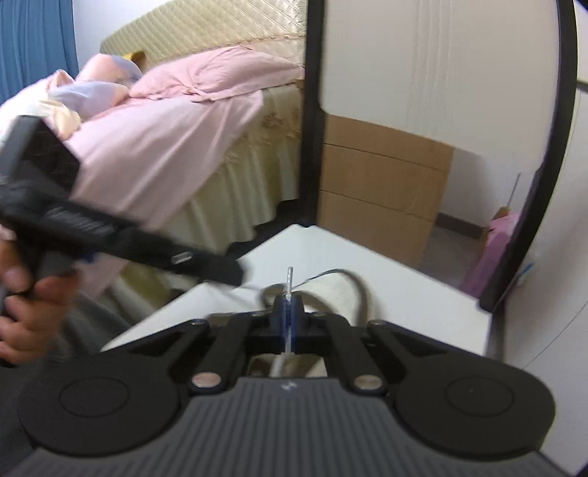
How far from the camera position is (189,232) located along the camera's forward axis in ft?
2.046

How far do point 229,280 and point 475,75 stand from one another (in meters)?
0.309

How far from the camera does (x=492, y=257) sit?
60.7cm

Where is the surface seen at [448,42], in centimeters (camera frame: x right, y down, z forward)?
(17.5, -21.1, 20.2)

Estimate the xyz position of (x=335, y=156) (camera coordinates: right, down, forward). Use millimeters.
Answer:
(129, -213, 699)

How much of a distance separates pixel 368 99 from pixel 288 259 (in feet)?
0.804

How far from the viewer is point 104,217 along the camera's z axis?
0.109 m

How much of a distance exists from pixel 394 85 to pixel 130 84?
4.068 feet

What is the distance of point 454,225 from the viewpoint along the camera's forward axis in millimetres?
1048

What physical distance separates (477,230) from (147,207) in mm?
1214

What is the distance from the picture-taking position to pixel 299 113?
870mm

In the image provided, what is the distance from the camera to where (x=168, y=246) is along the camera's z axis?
0.137 metres

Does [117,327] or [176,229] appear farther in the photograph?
[176,229]

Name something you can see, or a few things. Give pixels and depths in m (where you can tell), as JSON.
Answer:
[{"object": "shoe", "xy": [340, 293], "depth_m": 0.252}, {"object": "white counter", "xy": [422, 293], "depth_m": 0.326}, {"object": "shoelace", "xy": [290, 281]}]

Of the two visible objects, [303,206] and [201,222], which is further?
[201,222]

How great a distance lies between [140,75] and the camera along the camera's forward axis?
3.390 ft

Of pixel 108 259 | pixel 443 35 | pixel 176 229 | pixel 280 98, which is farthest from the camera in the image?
pixel 280 98

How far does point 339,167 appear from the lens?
0.712m
